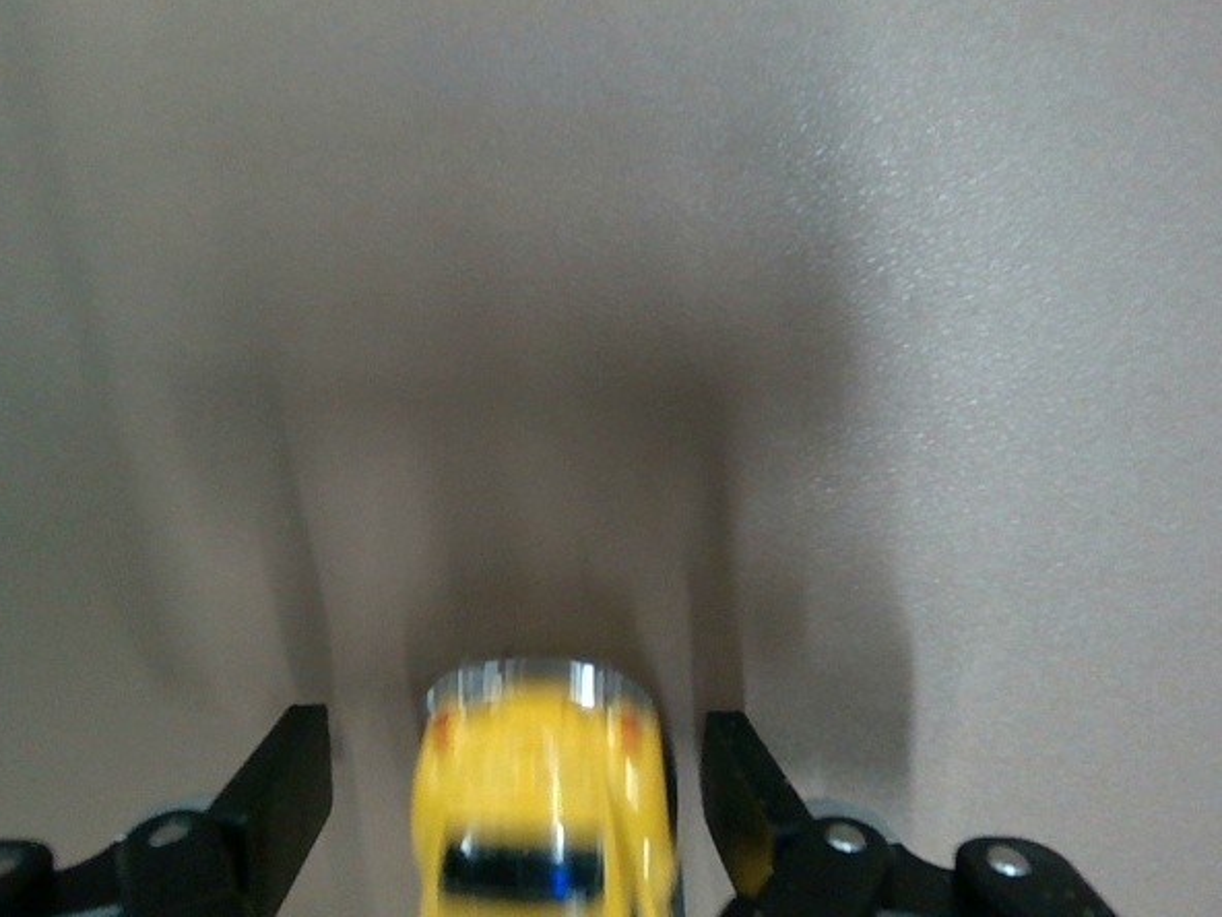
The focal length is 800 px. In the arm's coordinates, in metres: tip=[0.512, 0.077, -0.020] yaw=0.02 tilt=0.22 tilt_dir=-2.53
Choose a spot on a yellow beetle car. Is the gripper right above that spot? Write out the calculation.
Yellow beetle car: at (545, 781)
Going straight down, the gripper lands at: (517, 732)
Gap right in the image ≈ 0.013 m
Gap up in the image ≈ 0.015 m (as if seen from straight overhead; perspective puts the point's pixel below the landing spot)
Image right, in the arm's axes = (cos(yaw), sin(yaw)) = (cos(0.02), sin(0.02)) = (1.000, 0.020)
Image up, in the arm's axes = (-sin(yaw), cos(yaw)) = (-0.020, 1.000)
Move = gap right · image right + gap up · image up = 0.013 · (1.000, 0.020) + 0.015 · (-0.020, 1.000) = (0.013, 0.015) m
Goal = tip + move = (0.512, 0.077) + (0.013, 0.015) = (0.525, 0.092) m
Length of the move = √(0.013² + 0.015²) = 0.01985 m
Lined up (within 0.02 m)? 0.01985 < 0.02, so yes
